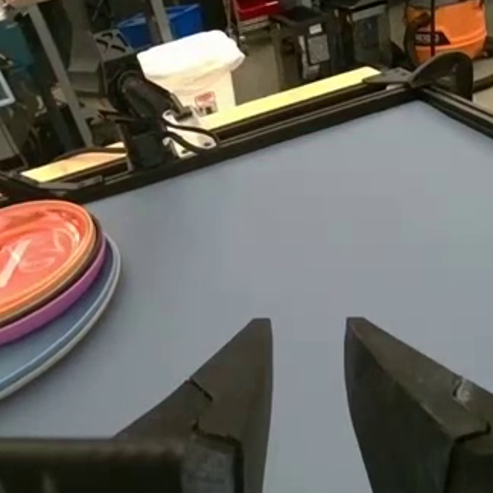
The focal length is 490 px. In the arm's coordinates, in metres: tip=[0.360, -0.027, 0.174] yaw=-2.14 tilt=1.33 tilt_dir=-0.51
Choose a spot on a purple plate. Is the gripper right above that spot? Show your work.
Purple plate: at (54, 309)
Where the gripper would land: below the picture
Gap right in the picture ≈ -0.212 m
Gap up in the picture ≈ 0.216 m
Picture right, in the arm's axes = (cos(yaw), sin(yaw)) = (cos(-2.14), sin(-2.14)) = (-0.539, -0.842)
Picture up, in the arm's axes = (-sin(yaw), cos(yaw)) = (0.842, -0.539)
Move = gap right × picture right + gap up × picture up = -0.212 × (-0.539, -0.842) + 0.216 × (0.842, -0.539) = (0.296, 0.062) m
Goal = tip + move = (0.360, -0.027) + (0.296, 0.062) = (0.656, 0.035) m
Distance to move = √(0.296² + 0.062²) = 0.302 m
Lined up (within 0.02 m)? 0.302 ≥ 0.02, so no
